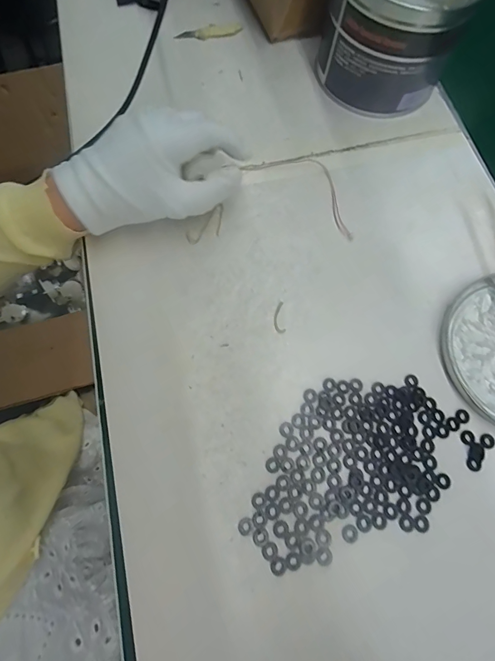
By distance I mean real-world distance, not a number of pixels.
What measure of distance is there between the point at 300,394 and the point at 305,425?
23mm

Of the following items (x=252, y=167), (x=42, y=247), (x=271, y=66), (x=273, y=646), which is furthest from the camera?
(x=271, y=66)

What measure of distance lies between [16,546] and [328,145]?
393mm

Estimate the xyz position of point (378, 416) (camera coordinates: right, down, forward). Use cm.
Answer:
(9.9, 6.3, 27.5)

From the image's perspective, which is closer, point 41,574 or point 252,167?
point 41,574

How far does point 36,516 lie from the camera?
0.247 m

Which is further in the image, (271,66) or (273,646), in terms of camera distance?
(271,66)

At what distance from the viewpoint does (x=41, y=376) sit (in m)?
0.469

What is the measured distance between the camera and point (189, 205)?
28.0 cm

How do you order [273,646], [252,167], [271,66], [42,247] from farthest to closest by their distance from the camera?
[271,66], [252,167], [42,247], [273,646]

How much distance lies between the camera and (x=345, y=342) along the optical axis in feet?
0.949

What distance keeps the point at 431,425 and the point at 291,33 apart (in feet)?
1.357

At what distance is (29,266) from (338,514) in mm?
306

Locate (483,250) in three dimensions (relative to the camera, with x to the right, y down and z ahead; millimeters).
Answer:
(206, -71, 304)

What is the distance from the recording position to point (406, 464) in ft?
0.877

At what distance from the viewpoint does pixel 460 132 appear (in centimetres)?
34.3

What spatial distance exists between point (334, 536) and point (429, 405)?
0.385 ft

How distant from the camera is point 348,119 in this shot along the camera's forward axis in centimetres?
34.5

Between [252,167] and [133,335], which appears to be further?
[252,167]

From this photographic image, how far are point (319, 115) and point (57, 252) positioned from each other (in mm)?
283

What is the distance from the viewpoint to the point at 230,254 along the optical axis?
305mm

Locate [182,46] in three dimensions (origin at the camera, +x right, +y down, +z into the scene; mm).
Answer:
(-73, -316, 369)

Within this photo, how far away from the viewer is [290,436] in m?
0.270
